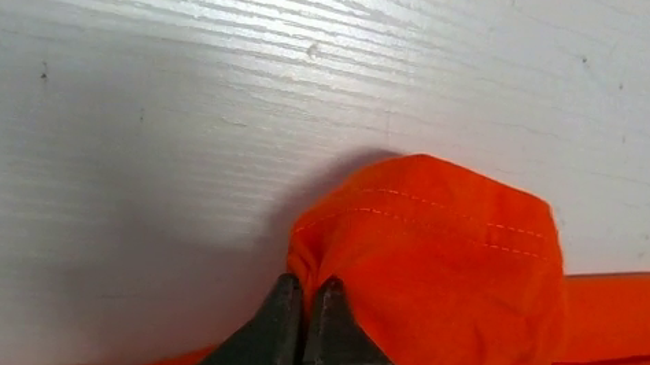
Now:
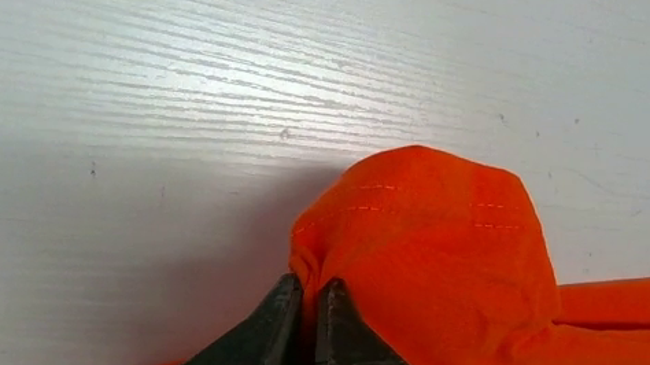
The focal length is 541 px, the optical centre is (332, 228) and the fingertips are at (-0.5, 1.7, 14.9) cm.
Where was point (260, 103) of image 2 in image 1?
[284, 4]
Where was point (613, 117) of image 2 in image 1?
out of view
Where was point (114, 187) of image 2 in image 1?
[73, 101]
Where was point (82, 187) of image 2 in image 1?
[35, 97]
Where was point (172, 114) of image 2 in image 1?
[161, 4]
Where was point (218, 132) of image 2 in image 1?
[224, 38]
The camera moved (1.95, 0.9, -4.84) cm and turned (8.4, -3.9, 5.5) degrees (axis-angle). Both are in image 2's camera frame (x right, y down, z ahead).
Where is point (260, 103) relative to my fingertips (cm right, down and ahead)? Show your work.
Match in image 1: (284, 4)
Lens distortion: small
Corrected for the turn = (284, 4) rotated by (-8.4, 3.9, -5.5) degrees = (306, 96)
Parallax in x = 306 − 260 = 46 px
Pixels from centre = 306 − 332 = -26 px
Depth = (focal length × move right − pixels from centre × move ahead) / parallax = (541 × 1.95 − (-26) × (-4.84)) / 46 = (1054.95 − 125.84) / 46 = 929.11 / 46 = 20.2 cm
Right of the camera = (x − centre x) × depth / focal length = (260 − 332) × 20.2 / 541 = -2.7 cm
Down from the camera = (y − centre y) × depth / focal length = (103 − 228) × 20.2 / 541 = -4.7 cm
Offset = (right, down, depth) − fingertips = (-2.7, -4.7, 20.2) − (-0.5, 1.7, 14.9) = (-2.2, -6.4, 5.3) cm
Between the fingers? no
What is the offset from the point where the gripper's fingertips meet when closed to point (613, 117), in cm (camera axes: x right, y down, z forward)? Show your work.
Match in image 1: out of view, so can't triangulate
Depth ≈ 23.9 cm
Right of the camera ≈ 12.6 cm
Down from the camera ≈ -5.0 cm
Offset = (right, down, depth) − fingertips = (12.6, -5.0, 23.9) − (-0.5, 1.7, 14.9) = (13.1, -6.7, 9.0) cm
Between the fingers? no
